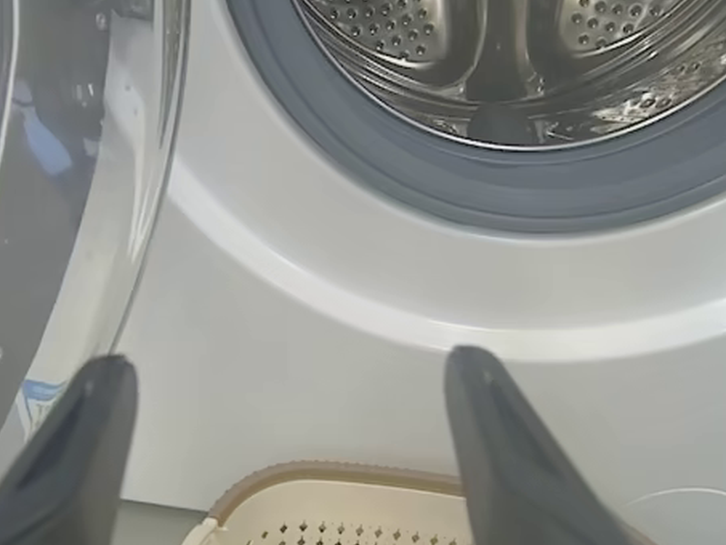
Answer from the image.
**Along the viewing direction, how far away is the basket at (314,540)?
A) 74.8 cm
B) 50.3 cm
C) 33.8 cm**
B

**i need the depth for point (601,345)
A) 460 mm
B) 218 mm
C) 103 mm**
A

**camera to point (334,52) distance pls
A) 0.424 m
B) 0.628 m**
A

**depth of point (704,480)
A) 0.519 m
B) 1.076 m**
A

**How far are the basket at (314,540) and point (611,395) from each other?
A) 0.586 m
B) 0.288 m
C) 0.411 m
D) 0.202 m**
D

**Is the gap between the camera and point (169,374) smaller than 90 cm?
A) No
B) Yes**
B

